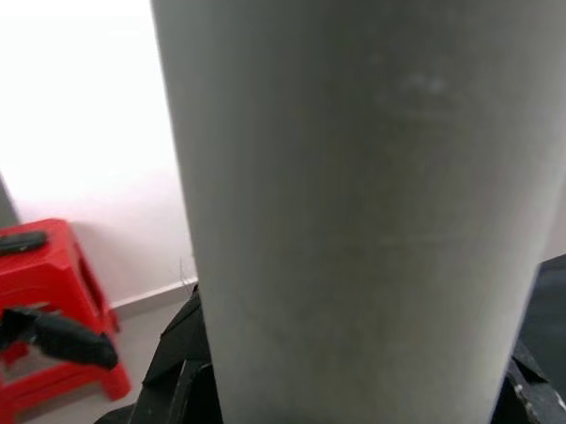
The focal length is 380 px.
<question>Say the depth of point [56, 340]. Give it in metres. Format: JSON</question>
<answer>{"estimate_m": 0.231}</answer>
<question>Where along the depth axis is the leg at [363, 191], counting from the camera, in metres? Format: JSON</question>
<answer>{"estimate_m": 0.041}</answer>
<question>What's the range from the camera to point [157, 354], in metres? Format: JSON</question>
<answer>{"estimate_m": 0.069}</answer>
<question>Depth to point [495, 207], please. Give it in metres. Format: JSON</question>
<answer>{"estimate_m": 0.044}</answer>
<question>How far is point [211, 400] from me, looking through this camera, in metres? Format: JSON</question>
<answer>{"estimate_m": 0.065}</answer>
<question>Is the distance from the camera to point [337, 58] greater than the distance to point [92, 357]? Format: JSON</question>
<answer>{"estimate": false}</answer>
